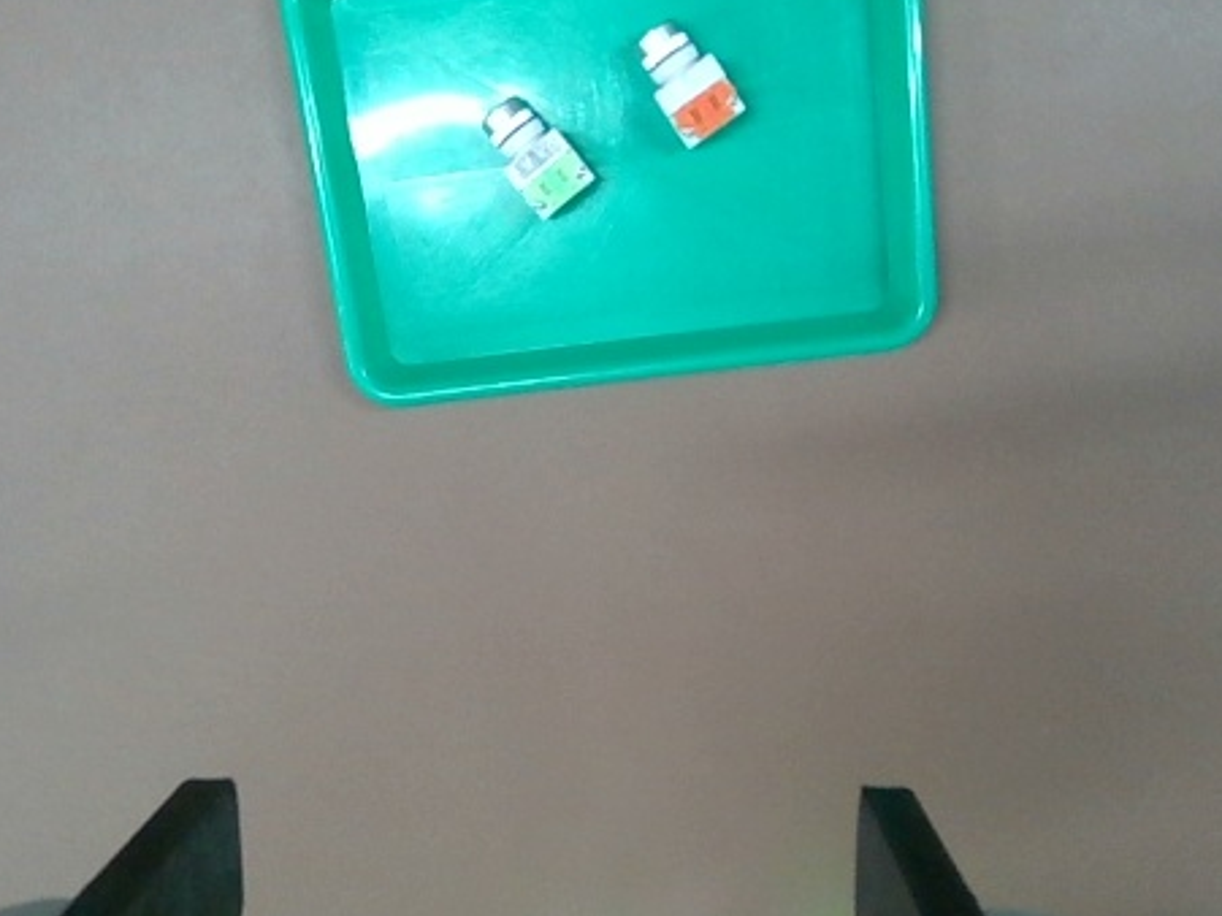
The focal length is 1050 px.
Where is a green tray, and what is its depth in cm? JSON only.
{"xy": [852, 291], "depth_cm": 61.0}
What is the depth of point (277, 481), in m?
0.648
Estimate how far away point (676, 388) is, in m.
0.627
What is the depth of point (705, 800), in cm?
69.5
